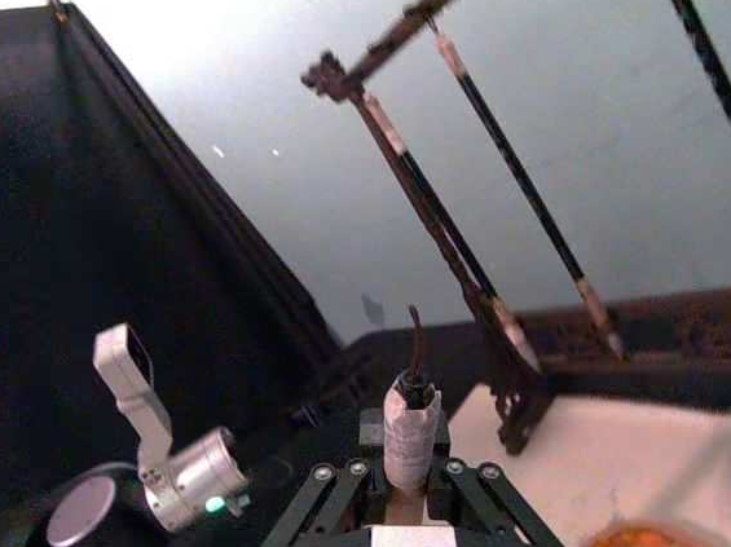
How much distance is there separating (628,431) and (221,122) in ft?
2.584

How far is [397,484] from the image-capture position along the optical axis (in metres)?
0.139

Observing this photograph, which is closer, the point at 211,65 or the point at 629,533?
the point at 629,533

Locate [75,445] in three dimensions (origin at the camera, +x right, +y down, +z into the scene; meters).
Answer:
(-0.485, 0.288, 0.866)

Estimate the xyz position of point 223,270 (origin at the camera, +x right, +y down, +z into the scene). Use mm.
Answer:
(-289, -6, 1044)

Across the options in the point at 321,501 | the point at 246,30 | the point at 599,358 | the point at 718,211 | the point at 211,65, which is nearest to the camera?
the point at 321,501

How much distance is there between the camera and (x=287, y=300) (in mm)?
1078

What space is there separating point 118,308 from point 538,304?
732mm

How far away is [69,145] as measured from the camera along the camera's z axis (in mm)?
945

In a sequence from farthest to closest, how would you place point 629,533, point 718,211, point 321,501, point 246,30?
point 246,30, point 718,211, point 629,533, point 321,501

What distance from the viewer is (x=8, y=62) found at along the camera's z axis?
921mm

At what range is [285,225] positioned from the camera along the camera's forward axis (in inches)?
38.34

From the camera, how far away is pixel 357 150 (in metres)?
0.695

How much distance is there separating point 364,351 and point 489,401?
16.83 inches

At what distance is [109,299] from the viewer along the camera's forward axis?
0.931m

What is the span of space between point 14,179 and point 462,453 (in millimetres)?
879

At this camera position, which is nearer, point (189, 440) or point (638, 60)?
point (638, 60)

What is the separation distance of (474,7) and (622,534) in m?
0.433

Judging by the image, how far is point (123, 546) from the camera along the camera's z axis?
0.413m

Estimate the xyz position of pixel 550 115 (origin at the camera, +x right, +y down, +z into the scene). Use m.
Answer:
(0.175, -0.149, 0.472)

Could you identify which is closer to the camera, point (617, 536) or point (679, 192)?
point (617, 536)

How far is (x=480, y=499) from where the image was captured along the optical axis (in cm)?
12.5

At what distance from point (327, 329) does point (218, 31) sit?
24.55 inches
